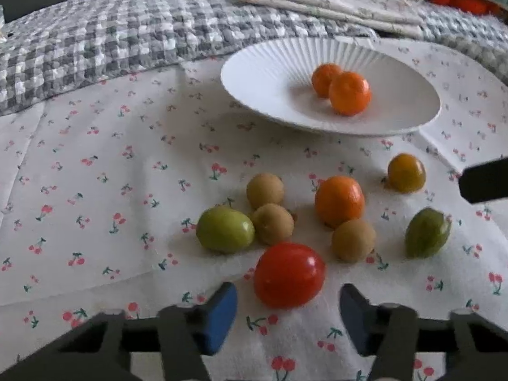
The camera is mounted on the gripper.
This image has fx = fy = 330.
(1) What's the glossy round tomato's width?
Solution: 3.8 cm
